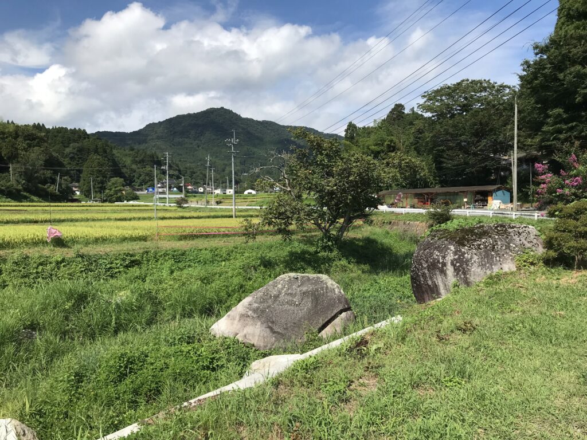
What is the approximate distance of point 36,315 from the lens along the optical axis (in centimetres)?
897

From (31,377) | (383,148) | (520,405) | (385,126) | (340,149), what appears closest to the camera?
(520,405)

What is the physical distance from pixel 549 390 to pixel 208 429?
11.7 ft

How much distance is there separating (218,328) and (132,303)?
3.81m

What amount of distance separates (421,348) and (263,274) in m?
9.97

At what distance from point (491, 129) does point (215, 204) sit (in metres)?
46.1

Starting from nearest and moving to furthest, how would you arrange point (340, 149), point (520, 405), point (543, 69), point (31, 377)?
point (520, 405)
point (31, 377)
point (340, 149)
point (543, 69)

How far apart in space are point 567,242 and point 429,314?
169 inches

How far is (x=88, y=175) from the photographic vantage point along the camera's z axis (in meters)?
79.6

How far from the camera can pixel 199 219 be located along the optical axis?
3139 centimetres

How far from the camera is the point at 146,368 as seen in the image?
6.02 metres

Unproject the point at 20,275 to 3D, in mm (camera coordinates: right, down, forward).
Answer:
(-9713, 1971, 12508)

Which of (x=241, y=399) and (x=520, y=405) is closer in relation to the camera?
(x=520, y=405)

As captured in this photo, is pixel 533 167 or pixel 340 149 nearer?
pixel 340 149

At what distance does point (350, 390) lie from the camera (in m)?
4.18

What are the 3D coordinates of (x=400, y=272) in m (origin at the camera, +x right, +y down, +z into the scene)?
(4.90, 2.39, 16.02)

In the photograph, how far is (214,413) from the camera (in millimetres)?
3883

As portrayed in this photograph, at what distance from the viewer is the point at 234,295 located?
12047mm

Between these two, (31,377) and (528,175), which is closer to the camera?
(31,377)

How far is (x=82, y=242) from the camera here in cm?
1756

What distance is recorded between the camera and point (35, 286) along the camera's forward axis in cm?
1171

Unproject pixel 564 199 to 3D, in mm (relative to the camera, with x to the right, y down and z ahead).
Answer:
(16675, -1250, 21562)

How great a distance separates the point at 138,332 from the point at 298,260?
8174 mm
